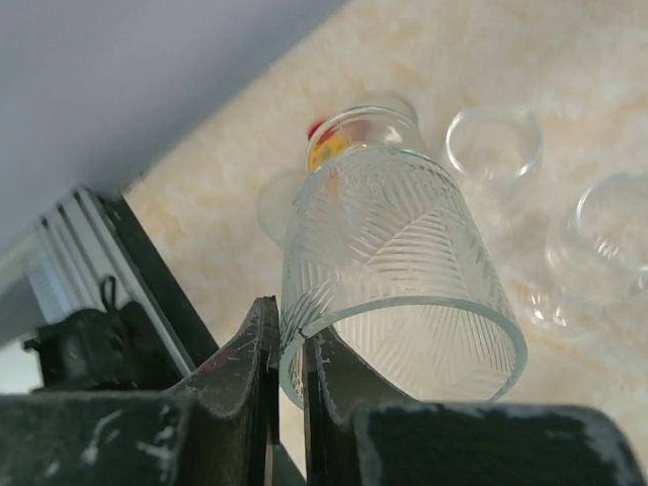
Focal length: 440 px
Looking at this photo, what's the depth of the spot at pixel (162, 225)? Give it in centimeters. It's roughly 55.4 centimeters from the lens.
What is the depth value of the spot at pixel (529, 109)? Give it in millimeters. That's 481 millimeters.
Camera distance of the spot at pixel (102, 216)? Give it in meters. It's about 0.591 meters away.
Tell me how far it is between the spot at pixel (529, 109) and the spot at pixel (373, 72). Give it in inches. Roughly 7.4 inches.
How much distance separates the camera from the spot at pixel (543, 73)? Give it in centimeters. That's 49.3 centimeters.
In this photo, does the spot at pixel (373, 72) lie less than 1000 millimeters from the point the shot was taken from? Yep
